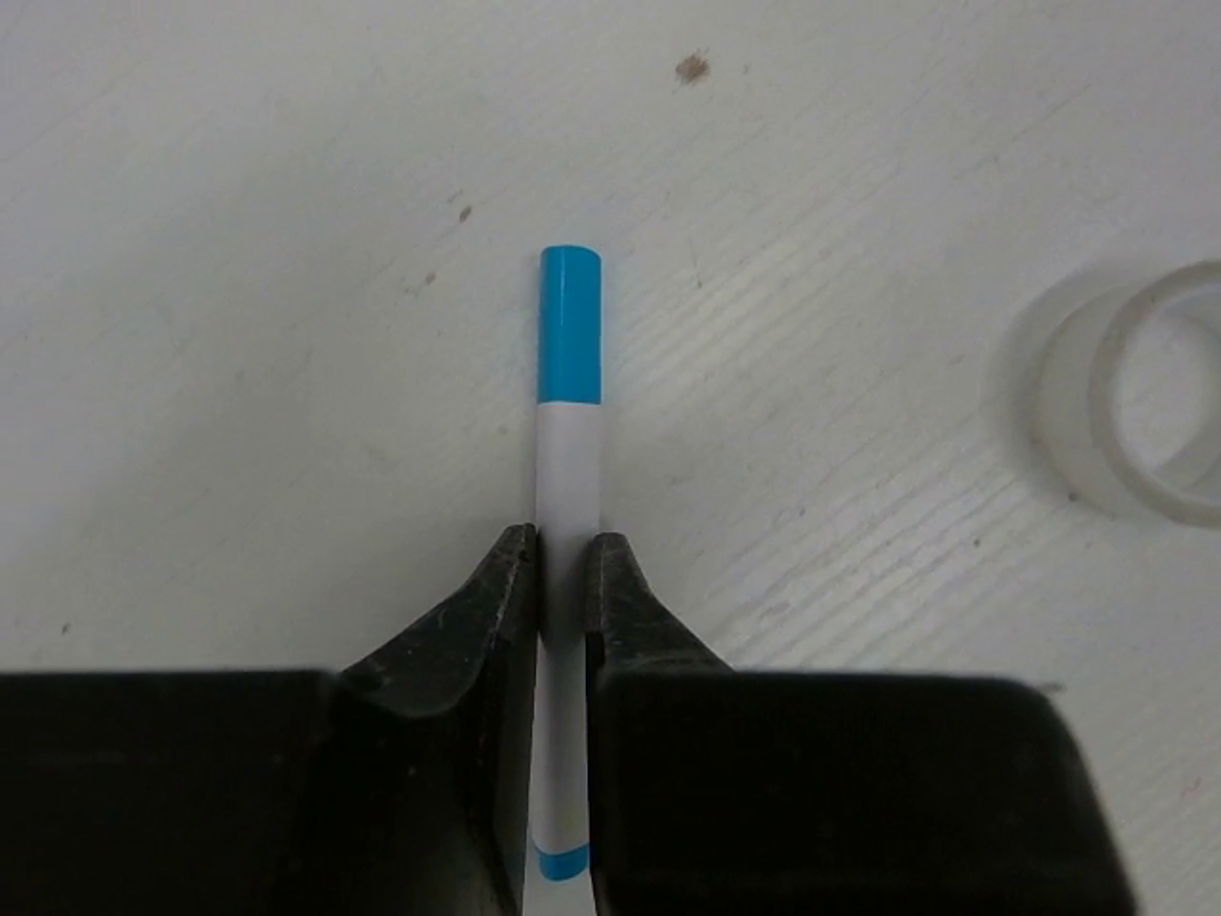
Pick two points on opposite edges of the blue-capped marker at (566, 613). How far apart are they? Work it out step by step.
Physical span ≈ 12.5 cm
Edges: (562, 878), (572, 247)
Span in pixels = sqrt((572 - 562)^2 + (878 - 247)^2) = 631 px
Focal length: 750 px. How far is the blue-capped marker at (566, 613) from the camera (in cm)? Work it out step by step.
Depth = focal length * physical span / span in pixels = 750 * 12.5 / 631 = 14.9 cm
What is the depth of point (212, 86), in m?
0.153
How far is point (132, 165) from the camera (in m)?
0.153
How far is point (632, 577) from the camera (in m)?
0.115
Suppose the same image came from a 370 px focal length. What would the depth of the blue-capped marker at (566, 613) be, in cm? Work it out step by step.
Depth = focal length * physical span / span in pixels = 370 * 12.5 / 631 = 7.3 cm
